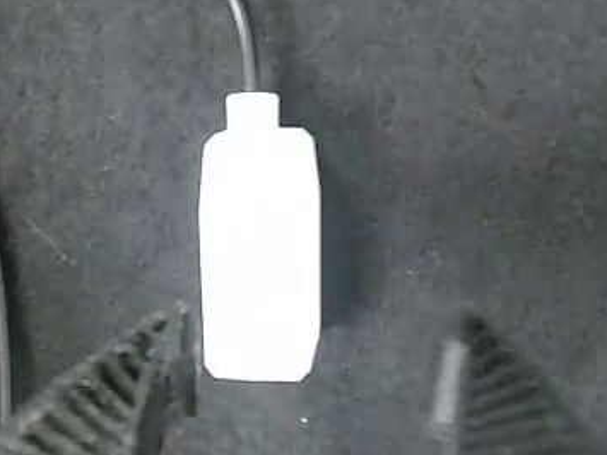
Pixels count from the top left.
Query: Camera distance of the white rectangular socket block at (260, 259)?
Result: 14.4 cm
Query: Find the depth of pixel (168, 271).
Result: 18.1 cm
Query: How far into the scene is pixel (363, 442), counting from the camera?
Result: 18.7 cm
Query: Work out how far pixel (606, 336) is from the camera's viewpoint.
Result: 17.7 cm
